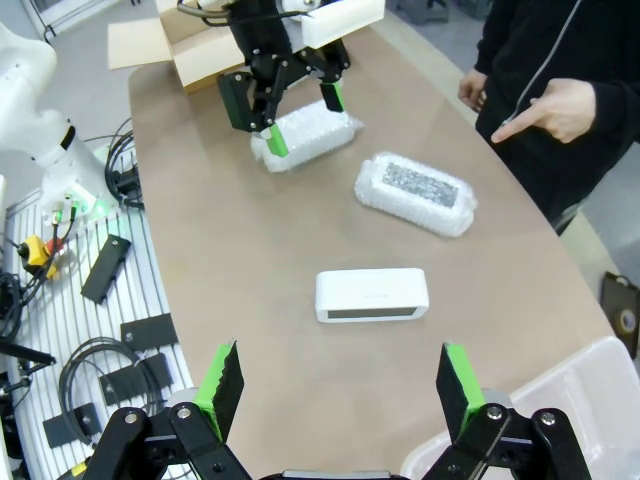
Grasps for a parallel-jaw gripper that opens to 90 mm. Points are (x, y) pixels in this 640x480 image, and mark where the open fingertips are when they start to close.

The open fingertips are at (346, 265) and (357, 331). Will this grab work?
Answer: Yes

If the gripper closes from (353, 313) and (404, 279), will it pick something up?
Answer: No

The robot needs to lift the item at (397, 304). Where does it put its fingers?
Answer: [[363, 264], [367, 332]]

